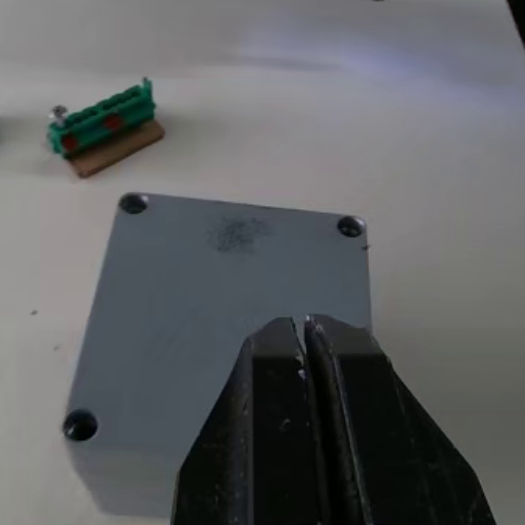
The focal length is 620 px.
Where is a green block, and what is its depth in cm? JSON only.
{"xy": [82, 130], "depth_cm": 24.9}
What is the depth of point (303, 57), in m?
0.309
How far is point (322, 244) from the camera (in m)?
0.171
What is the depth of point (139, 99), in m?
0.258
